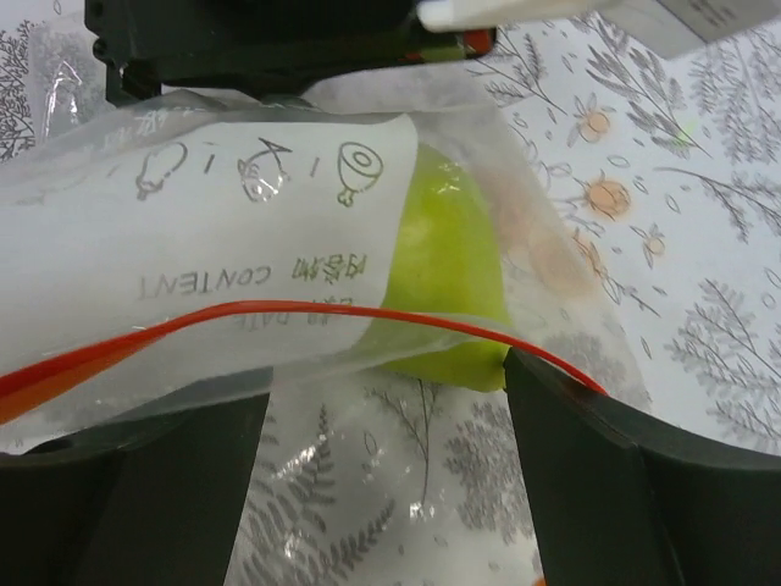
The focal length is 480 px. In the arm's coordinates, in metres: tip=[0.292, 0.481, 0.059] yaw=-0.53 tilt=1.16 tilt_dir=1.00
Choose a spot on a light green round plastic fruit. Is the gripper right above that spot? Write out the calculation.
Light green round plastic fruit: pixel (446, 275)
Where the gripper would land: (379, 375)
Gap right in the picture ~ 0.014 m
Gap up in the picture ~ 0.018 m
Picture right, in the arm's axes = (cos(yaw), sin(yaw)) = (cos(-0.53), sin(-0.53)) = (0.863, -0.506)
Picture up, in the arm's axes = (-sin(yaw), cos(yaw)) = (0.506, 0.863)
Move = gap right * picture right + gap up * picture up = 0.014 * (0.863, -0.506) + 0.018 * (0.506, 0.863) = (0.021, 0.008) m
Target = tip + move = (0.292, 0.481) + (0.021, 0.008) = (0.313, 0.489) m
Length of the move = sqrt(0.021**2 + 0.008**2) = 0.022 m
Lined up (within 0.02 m)? 0.022 >= 0.02, so no
